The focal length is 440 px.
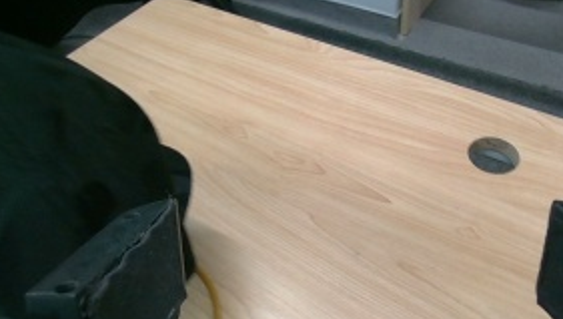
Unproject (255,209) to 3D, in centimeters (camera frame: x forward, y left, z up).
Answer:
(41.7, 2.4, -4.8)

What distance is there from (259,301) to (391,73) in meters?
0.32

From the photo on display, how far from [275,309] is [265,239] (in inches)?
2.67

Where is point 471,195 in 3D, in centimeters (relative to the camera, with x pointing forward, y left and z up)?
(39.6, -18.0, -3.4)

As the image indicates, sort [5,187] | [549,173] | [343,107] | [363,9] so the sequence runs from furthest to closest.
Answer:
1. [363,9]
2. [343,107]
3. [549,173]
4. [5,187]

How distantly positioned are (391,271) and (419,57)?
130.3 cm

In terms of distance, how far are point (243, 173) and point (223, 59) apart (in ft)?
0.66

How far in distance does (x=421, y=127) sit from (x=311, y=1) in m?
1.35

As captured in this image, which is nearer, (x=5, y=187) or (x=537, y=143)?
(x=5, y=187)

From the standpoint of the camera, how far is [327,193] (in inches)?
16.50

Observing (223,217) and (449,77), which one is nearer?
(223,217)

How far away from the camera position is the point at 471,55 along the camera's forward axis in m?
1.49

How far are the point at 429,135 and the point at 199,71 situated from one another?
0.984ft

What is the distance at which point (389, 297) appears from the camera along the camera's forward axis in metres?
0.34

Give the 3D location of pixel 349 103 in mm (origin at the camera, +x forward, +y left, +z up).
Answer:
(501, -79, 64)

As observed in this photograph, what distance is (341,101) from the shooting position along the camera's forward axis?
1.655ft

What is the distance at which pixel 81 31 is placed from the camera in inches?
66.37

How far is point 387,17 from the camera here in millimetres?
1541

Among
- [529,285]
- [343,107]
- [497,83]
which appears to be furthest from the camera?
[497,83]

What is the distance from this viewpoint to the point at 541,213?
14.68 inches

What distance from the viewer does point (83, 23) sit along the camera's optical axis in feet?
5.55

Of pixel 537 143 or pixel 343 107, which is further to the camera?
pixel 343 107

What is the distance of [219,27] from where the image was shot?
0.64 m
